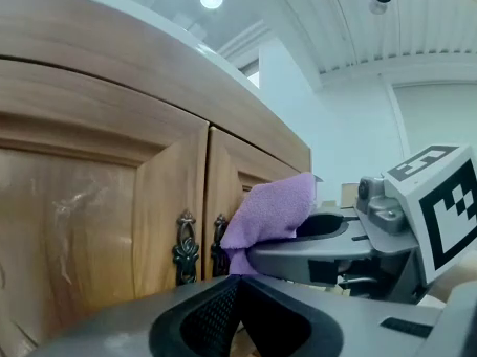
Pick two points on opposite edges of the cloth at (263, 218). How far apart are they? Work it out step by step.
Actual size ≈ 5.0 cm
Edge pixels: (242, 204), (291, 237)
Size in pixels = √((291 - 242)² + (237 - 204)²) = 59 px
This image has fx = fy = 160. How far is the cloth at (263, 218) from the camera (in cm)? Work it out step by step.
Depth = focal length × actual size / size in pixels = 160 × 5.0 / 59 = 13.6 cm
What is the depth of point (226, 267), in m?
0.142
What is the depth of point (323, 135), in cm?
213.7
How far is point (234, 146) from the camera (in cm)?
15.6
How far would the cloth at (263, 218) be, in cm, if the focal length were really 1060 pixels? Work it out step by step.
Depth = focal length × actual size / size in pixels = 1060 × 5.0 / 59 = 89.8 cm
